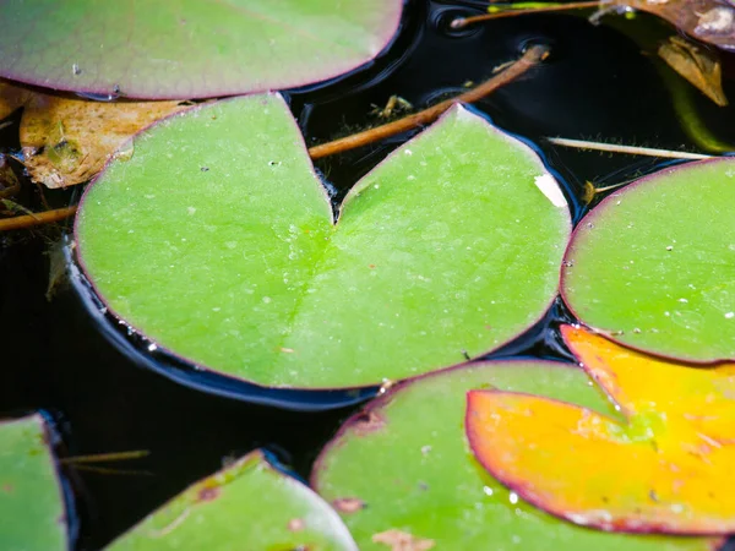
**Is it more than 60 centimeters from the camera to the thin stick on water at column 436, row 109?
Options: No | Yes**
No

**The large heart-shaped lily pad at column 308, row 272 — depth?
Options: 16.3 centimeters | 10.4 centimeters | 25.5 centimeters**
25.5 centimeters

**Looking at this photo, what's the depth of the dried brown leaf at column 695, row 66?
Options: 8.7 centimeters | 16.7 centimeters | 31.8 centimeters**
31.8 centimeters

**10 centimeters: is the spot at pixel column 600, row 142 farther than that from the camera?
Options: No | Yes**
Yes

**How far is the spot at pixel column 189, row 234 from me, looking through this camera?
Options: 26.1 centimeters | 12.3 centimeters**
26.1 centimeters

